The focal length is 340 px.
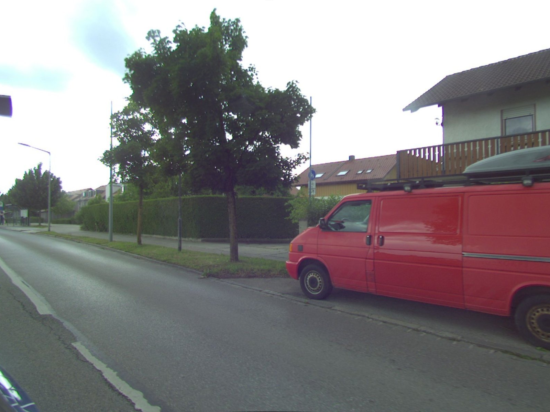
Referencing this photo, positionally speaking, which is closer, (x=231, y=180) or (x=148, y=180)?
(x=231, y=180)

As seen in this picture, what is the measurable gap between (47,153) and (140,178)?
56.9 ft

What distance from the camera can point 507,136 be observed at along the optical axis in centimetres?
1161

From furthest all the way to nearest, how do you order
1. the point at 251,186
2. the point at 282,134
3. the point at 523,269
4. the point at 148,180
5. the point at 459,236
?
the point at 148,180 > the point at 251,186 > the point at 282,134 > the point at 459,236 > the point at 523,269

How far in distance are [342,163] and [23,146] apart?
3099 cm

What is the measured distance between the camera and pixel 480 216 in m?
4.37

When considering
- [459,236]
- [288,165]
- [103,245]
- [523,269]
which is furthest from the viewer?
[103,245]

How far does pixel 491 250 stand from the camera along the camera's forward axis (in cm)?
421

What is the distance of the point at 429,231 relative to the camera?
476 centimetres

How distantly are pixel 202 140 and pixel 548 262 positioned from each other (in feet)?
23.8

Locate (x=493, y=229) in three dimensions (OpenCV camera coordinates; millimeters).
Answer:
(2701, 287, 4275)

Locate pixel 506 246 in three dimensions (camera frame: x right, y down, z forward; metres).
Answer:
(2.74, 0.46, 4.09)

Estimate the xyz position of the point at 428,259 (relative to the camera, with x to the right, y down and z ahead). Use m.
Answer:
(2.07, 0.71, 4.68)

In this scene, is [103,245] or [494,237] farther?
[103,245]

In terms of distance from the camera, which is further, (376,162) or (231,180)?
(376,162)

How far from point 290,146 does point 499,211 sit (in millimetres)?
5608

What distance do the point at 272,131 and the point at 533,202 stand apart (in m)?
5.92

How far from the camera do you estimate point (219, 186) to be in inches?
367

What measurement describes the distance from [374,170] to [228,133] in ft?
95.3

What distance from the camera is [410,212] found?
16.3 feet

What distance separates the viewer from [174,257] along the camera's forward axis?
433 inches

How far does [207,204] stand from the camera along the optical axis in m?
16.8

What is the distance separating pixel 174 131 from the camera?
9.24 metres
